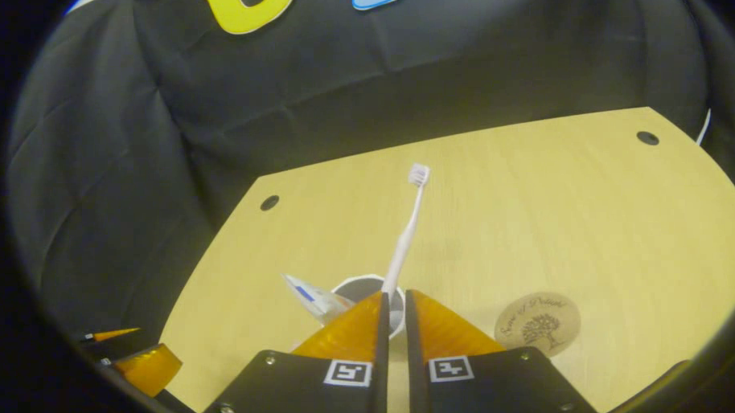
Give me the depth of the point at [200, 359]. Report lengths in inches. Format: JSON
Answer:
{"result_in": 11.6}
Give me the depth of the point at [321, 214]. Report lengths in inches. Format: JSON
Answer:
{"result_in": 19.6}
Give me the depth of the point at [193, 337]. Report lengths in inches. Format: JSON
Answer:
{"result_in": 13.3}
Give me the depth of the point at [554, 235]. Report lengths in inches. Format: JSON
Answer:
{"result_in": 10.3}
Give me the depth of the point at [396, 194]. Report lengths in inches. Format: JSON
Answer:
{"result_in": 18.4}
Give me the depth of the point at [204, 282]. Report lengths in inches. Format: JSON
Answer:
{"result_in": 17.9}
